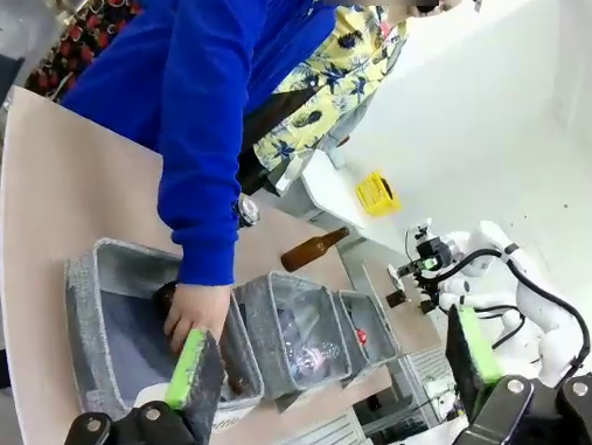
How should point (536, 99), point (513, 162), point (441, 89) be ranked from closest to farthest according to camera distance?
point (441, 89)
point (536, 99)
point (513, 162)

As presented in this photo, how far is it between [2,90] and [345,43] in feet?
3.827

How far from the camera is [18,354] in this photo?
38.7cm

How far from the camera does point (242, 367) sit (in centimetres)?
65.3

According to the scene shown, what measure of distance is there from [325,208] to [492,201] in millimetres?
2210

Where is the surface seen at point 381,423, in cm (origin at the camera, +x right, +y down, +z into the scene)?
(45.1, 108.9, 209.0)

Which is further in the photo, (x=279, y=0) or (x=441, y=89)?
(x=441, y=89)

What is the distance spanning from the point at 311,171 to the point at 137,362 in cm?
136.3

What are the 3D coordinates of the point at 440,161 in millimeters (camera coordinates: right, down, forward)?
(1186, -498, 3321)

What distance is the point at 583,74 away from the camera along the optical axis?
2348 mm

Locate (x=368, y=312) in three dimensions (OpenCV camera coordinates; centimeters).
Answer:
(22.6, 28.4, 130.4)

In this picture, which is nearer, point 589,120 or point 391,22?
point 391,22

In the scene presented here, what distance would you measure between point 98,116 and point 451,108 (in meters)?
2.525

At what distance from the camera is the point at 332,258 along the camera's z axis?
1.447m

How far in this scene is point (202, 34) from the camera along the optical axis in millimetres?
555

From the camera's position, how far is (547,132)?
315.5cm

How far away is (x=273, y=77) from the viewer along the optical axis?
2.866 ft

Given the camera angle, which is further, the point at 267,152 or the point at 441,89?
the point at 441,89

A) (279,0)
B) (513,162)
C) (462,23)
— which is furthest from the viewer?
(513,162)

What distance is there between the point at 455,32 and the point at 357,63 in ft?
4.606

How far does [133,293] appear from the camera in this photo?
597mm

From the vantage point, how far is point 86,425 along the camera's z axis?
9.0 centimetres

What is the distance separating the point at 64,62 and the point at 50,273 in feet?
3.621
